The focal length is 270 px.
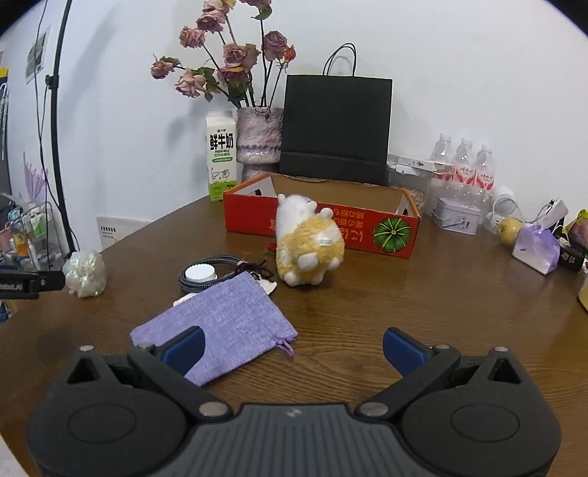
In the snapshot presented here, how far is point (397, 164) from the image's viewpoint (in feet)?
1.843

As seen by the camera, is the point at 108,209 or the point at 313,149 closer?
the point at 313,149

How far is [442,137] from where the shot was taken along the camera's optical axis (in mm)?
565

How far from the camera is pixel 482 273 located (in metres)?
0.381

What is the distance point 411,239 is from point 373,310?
0.166 meters

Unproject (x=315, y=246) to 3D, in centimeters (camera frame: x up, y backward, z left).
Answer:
(1.8, -26.4, -1.9)

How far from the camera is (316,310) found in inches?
11.48

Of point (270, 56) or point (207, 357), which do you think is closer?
point (207, 357)

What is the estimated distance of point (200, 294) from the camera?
0.260m

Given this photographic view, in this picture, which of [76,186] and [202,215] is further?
[76,186]

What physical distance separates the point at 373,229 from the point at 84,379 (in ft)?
1.320

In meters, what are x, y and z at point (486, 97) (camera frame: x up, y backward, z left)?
(0.445, -0.488, -0.508)

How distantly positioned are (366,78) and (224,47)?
320 mm

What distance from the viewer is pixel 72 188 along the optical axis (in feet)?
3.413

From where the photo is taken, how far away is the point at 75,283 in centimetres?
26.1

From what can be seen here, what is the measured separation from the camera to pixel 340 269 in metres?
0.373

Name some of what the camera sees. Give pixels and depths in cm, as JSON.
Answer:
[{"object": "small tin", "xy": [456, 214], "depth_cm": 54.2}, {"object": "white disc", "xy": [200, 274], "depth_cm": 31.5}, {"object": "open red cardboard box", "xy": [368, 227], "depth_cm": 40.7}, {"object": "apple", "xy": [509, 229], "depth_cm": 47.5}, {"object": "black paper bag", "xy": [334, 128], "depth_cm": 56.4}, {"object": "milk carton", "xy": [219, 156], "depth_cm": 61.8}]

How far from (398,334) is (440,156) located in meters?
0.654
